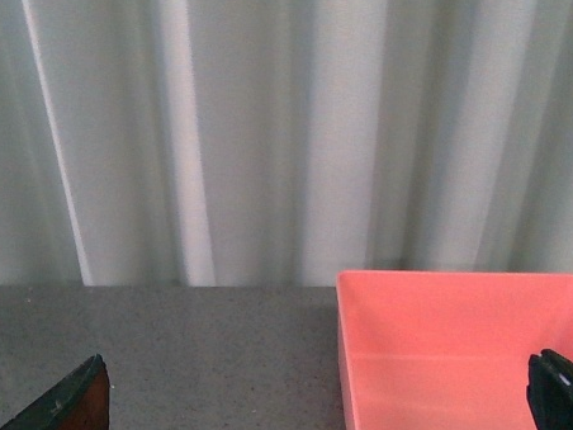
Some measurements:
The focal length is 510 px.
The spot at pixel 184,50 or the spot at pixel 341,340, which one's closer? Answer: The spot at pixel 341,340
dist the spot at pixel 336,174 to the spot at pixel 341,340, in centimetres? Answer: Around 23.3 cm
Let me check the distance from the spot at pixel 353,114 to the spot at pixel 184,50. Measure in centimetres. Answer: Around 19.4 cm
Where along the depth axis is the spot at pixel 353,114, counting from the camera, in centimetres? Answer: Around 57.5 cm
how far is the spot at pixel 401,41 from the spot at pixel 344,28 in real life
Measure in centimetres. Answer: Around 6.9 cm
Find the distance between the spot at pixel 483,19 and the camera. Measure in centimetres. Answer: Around 52.7 cm
